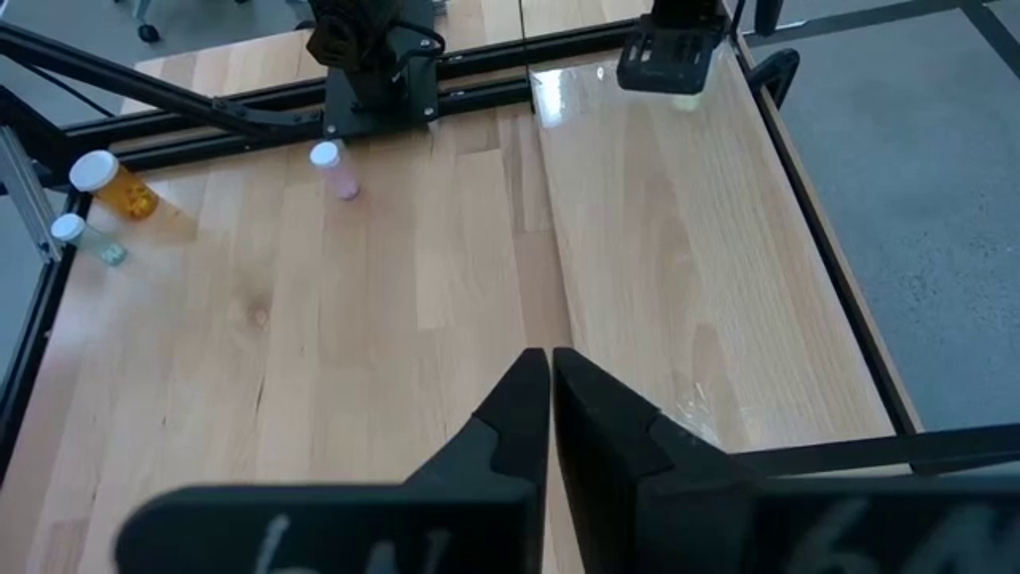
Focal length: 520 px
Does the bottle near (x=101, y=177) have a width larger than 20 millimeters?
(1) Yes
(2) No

1

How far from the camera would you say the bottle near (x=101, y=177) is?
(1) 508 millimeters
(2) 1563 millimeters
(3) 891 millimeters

1

